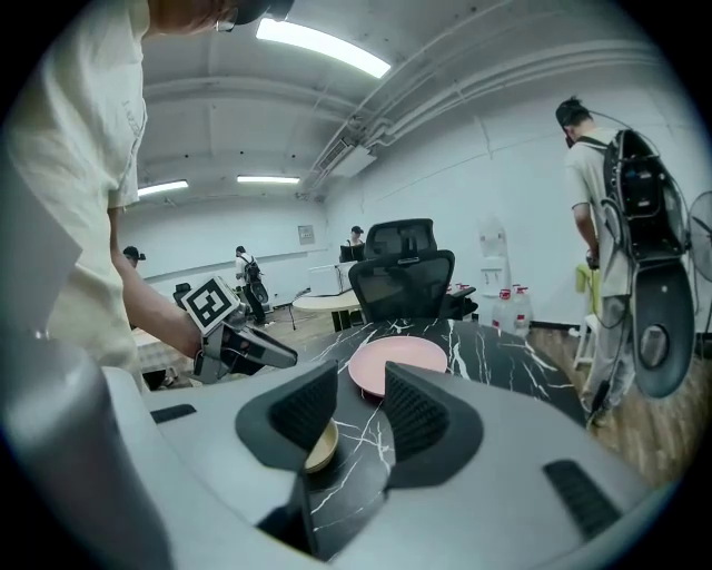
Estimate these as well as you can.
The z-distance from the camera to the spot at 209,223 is 3233 millimetres.
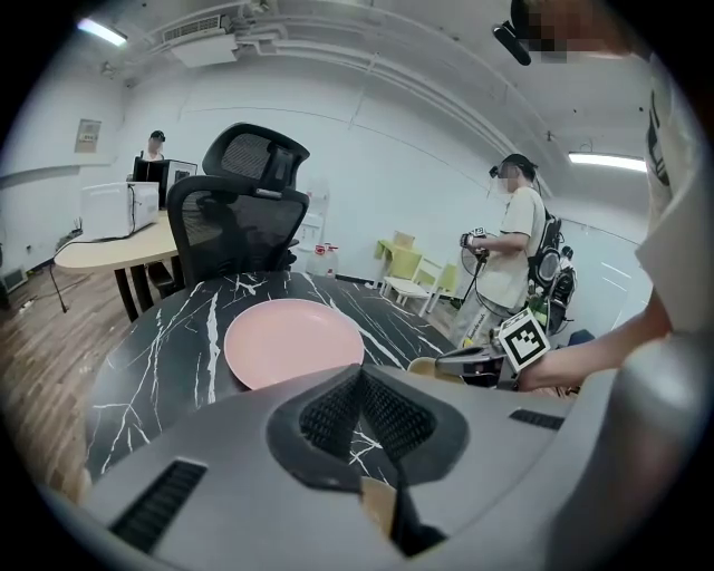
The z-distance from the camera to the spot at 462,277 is 2847 millimetres.
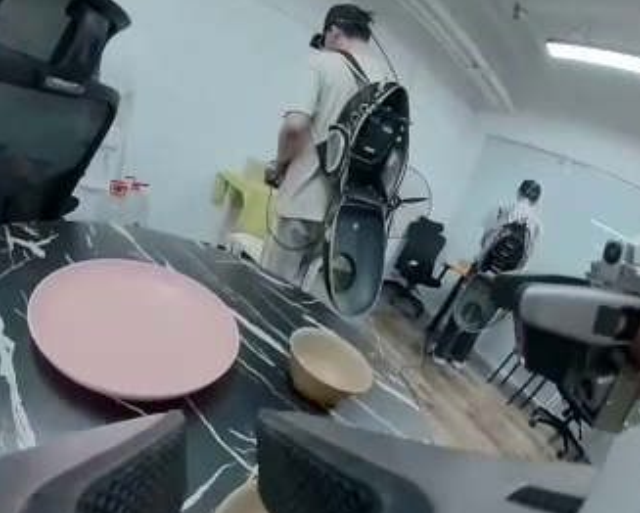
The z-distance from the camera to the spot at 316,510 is 68 millimetres.
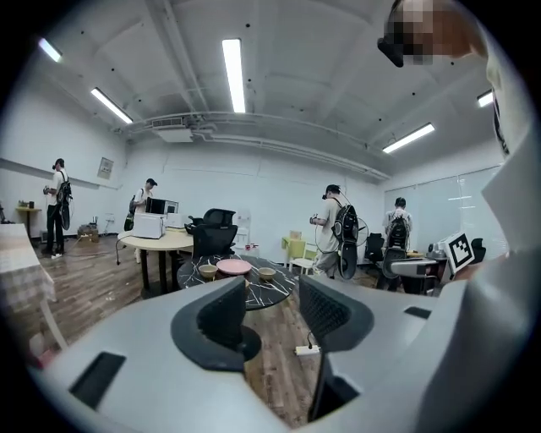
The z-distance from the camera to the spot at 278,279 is 799 millimetres.
